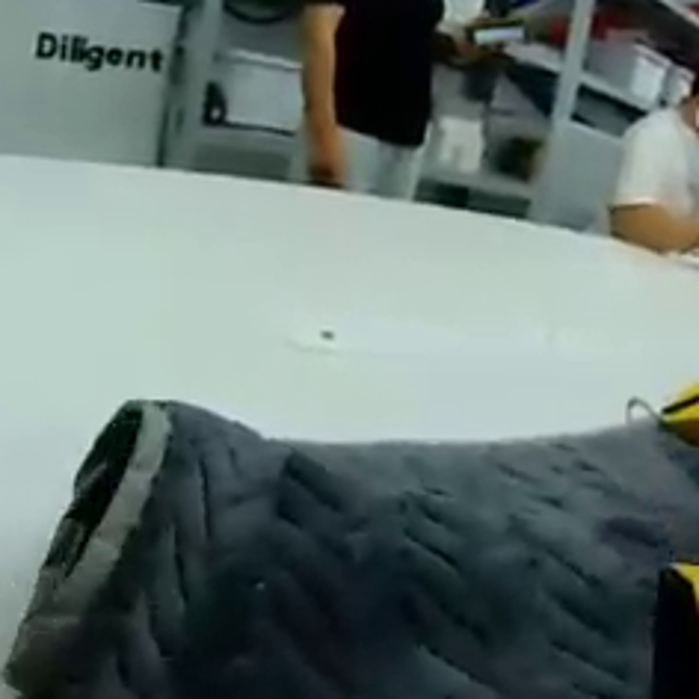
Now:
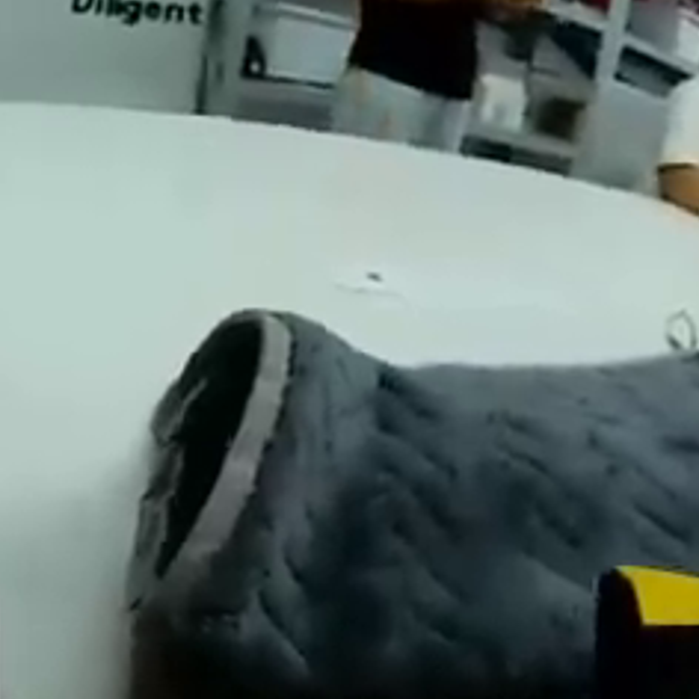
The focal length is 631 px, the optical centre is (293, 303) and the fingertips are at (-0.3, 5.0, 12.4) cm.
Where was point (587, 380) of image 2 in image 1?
[541, 455]
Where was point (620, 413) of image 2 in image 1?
[568, 491]
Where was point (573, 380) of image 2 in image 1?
[524, 455]
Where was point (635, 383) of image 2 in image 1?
[593, 457]
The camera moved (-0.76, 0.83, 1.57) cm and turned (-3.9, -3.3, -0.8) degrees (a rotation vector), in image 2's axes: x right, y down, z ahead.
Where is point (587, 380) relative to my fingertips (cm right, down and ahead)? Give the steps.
In image 1: (541, 455)
Lens distortion: too large to triangulate
Depth ≈ 29.3 cm
Right of the camera ≈ 14.9 cm
Down from the camera ≈ 3.9 cm
From the fingertips = (right, down, depth) - fingertips = (14.9, 3.9, 29.3) - (-0.3, 5.0, 12.4) = (15.2, -1.1, 16.9) cm
Is that point where the fingertips would close? no
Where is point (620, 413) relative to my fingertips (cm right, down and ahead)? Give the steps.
In image 1: (568, 491)
Lens distortion: too large to triangulate
Depth ≈ 25.3 cm
Right of the camera ≈ 14.7 cm
Down from the camera ≈ 4.9 cm
From the fingertips = (right, down, depth) - fingertips = (14.7, 4.9, 25.3) - (-0.3, 5.0, 12.4) = (15.0, -0.1, 12.9) cm
Is that point where the fingertips would close? no
